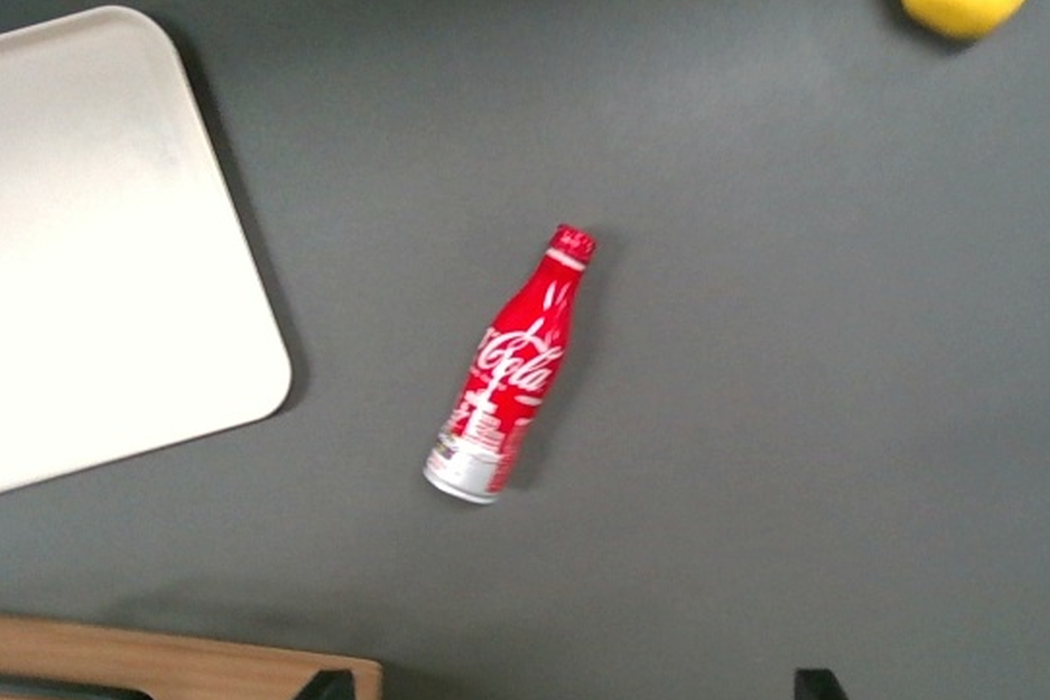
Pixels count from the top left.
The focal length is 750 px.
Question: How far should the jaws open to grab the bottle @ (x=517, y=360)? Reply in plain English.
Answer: Measured across, the bottle @ (x=517, y=360) comes to 5.2cm.

